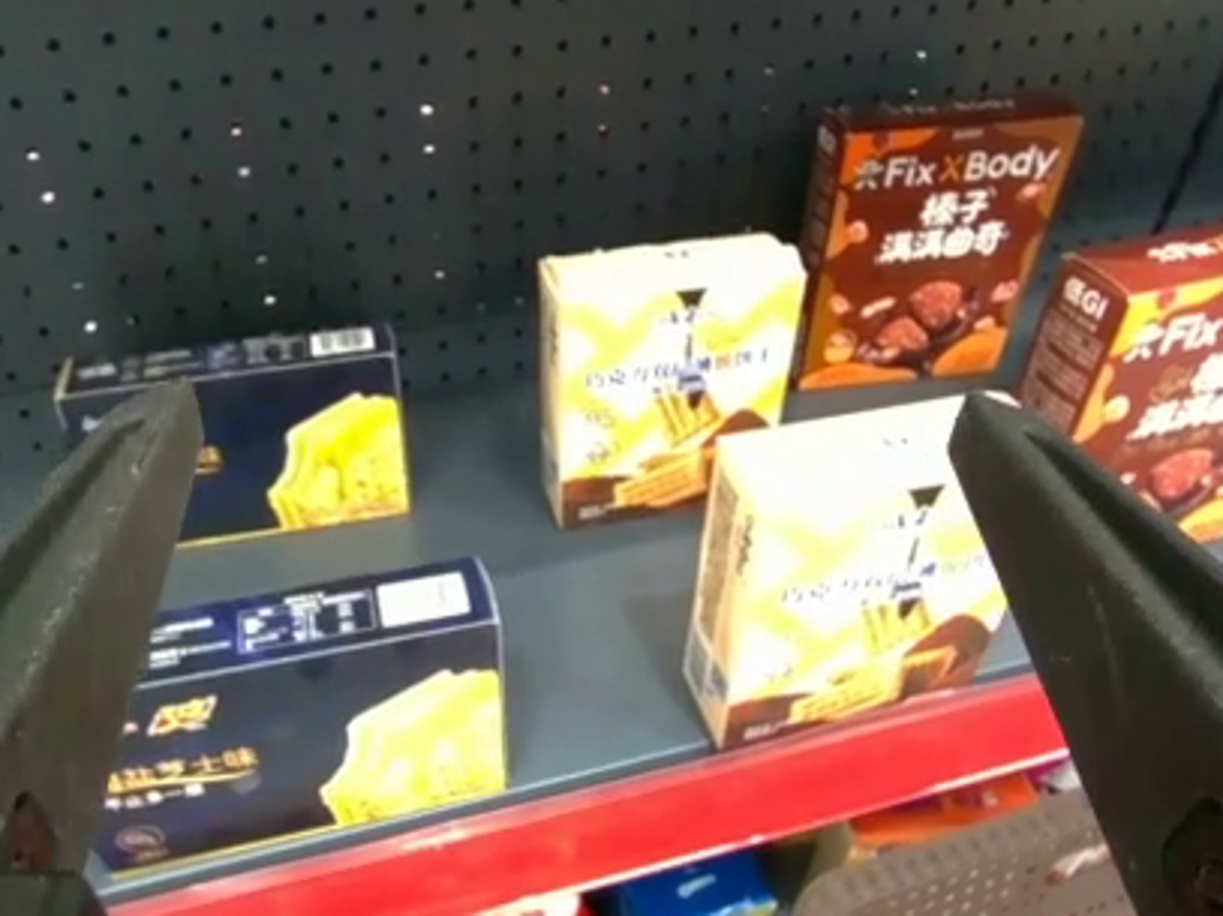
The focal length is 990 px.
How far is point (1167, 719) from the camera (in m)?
0.082
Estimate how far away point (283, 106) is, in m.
0.510
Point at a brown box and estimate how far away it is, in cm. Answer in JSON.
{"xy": [933, 175], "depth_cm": 55.9}
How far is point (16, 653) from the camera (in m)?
0.080
